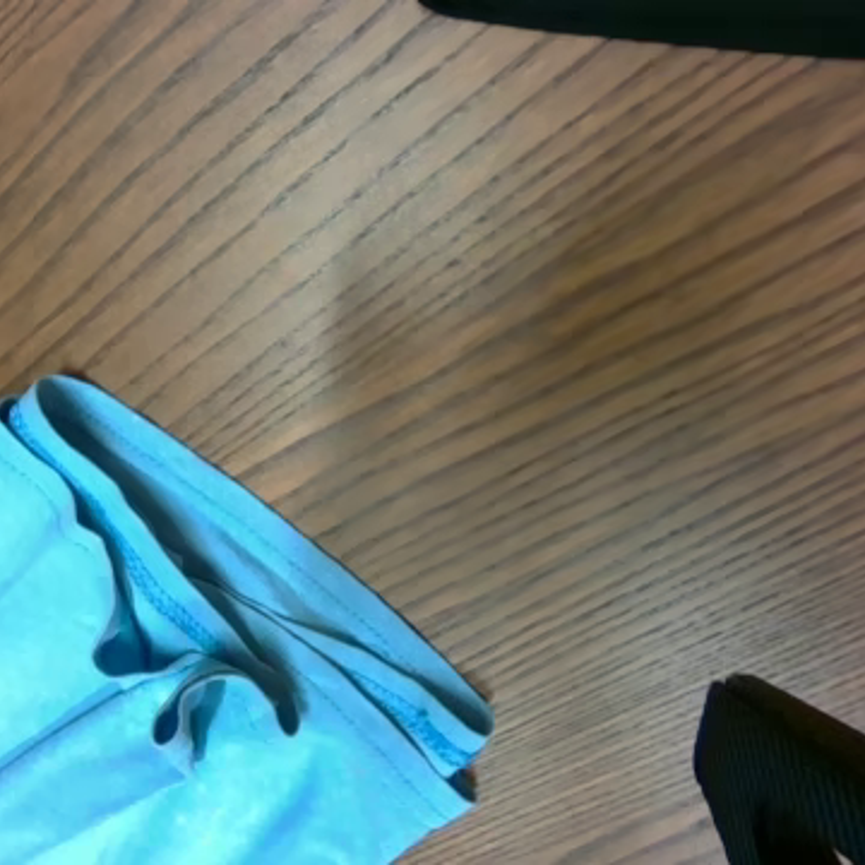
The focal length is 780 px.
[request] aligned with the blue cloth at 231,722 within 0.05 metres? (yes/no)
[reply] no
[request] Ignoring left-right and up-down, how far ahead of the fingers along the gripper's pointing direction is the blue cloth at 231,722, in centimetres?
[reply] The blue cloth at 231,722 is 11.3 centimetres ahead.
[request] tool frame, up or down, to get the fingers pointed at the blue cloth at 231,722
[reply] It's down.
